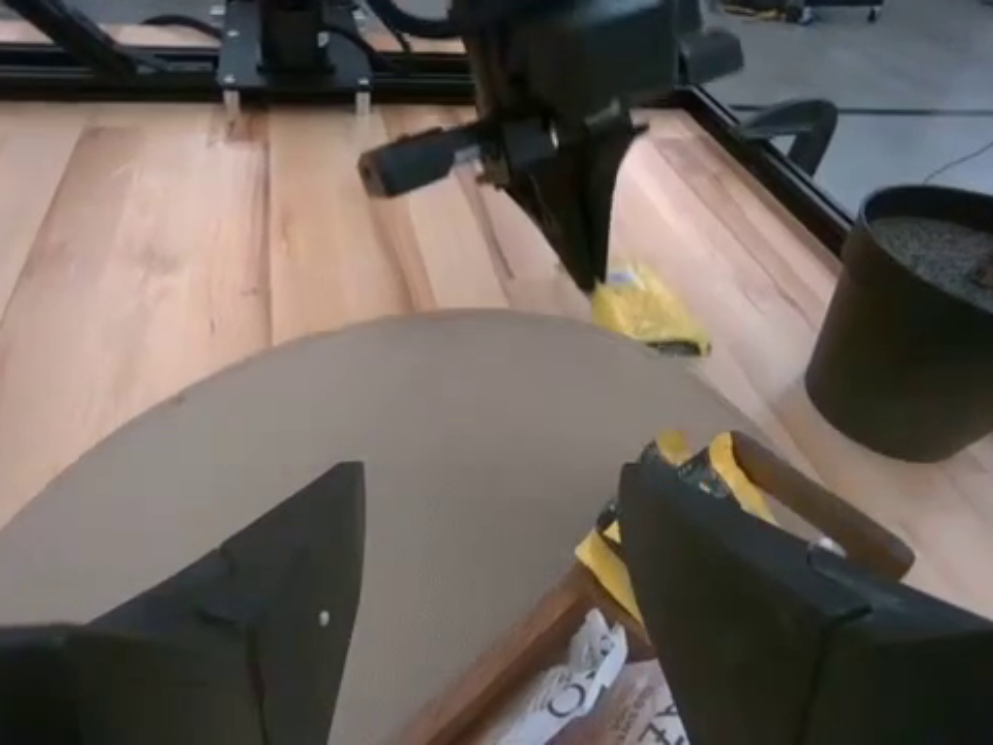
Is the plant pot seen at [931, 369] at a distance of less than 36 centimeters from the tips of the gripper fingers? yes
